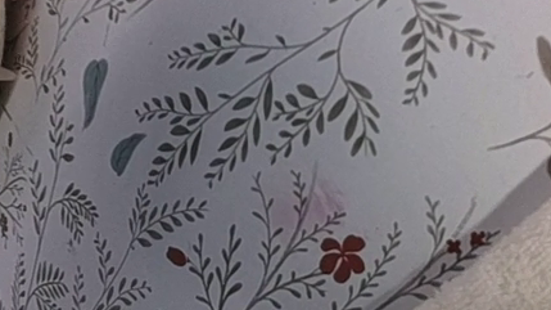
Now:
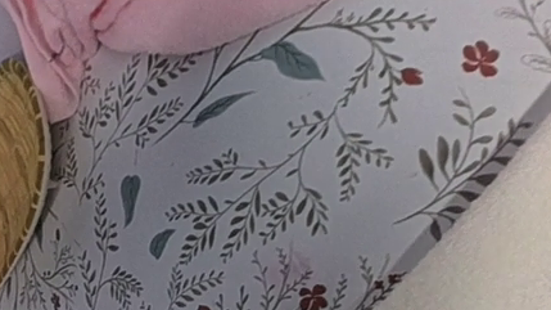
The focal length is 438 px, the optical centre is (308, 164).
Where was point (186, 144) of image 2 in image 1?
[173, 14]
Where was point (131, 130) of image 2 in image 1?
[105, 1]
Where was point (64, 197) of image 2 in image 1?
[21, 91]
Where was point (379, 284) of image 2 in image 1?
[454, 246]
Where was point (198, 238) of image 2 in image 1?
[176, 148]
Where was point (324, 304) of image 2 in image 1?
[359, 267]
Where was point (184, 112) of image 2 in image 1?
out of view
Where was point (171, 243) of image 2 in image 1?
[139, 154]
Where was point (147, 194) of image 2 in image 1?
[114, 85]
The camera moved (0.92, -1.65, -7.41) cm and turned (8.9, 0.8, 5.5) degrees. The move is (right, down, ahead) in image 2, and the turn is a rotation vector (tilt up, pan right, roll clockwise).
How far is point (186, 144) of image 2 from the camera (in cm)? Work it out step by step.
In image 1: (173, 14)
Lens distortion: too large to triangulate
Depth ~ 23.7 cm
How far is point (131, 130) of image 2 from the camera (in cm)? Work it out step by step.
In image 1: (105, 1)
Lens distortion: too large to triangulate
Depth ~ 26.1 cm
